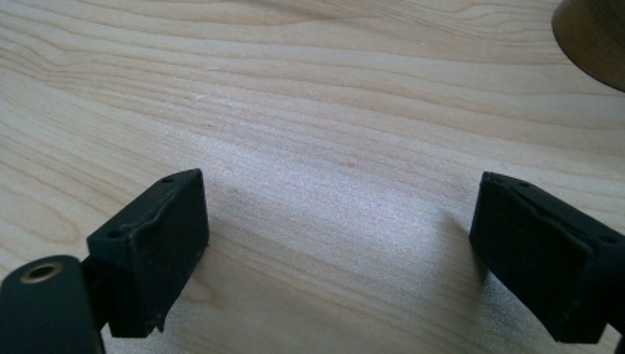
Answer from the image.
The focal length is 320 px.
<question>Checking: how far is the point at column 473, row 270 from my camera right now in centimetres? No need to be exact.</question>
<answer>~10cm.</answer>
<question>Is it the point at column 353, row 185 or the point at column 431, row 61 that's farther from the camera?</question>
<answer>The point at column 431, row 61.</answer>
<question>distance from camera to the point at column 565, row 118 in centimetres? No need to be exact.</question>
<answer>~12cm.</answer>
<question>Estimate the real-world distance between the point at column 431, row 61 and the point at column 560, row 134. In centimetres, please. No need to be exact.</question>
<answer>~6cm.</answer>
